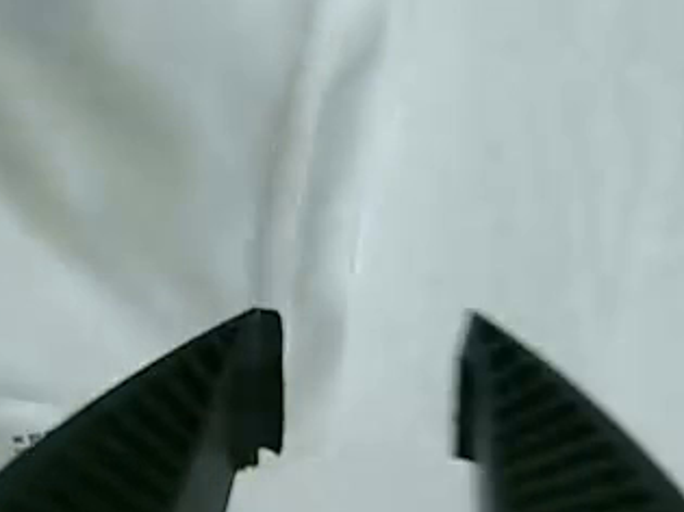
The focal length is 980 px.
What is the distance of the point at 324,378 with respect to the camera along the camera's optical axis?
211mm

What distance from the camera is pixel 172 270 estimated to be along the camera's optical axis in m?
0.205

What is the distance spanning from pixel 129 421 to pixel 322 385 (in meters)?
0.105

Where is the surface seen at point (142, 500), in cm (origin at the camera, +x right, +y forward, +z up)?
(-1.9, 9.7, -2.4)

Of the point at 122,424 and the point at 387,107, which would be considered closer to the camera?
the point at 122,424

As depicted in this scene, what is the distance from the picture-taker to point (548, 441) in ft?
0.348

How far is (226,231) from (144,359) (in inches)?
1.28

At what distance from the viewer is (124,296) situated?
0.206 meters

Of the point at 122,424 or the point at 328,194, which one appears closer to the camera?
the point at 122,424

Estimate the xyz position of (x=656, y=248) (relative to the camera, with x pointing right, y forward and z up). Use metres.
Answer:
(0.068, 0.211, 0.002)

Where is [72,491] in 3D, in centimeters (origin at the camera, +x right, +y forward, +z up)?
(-2.6, 9.7, -2.3)

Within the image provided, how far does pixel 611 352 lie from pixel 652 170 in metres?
0.040

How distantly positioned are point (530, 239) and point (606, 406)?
0.041 m

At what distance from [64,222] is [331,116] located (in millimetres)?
60

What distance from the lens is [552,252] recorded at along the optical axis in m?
0.210

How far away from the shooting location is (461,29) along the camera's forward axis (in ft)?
0.661

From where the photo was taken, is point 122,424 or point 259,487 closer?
point 122,424

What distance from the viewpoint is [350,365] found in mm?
211

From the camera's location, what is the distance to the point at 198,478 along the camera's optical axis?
10.4cm

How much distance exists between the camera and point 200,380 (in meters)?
0.117

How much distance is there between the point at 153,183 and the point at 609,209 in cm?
9.7
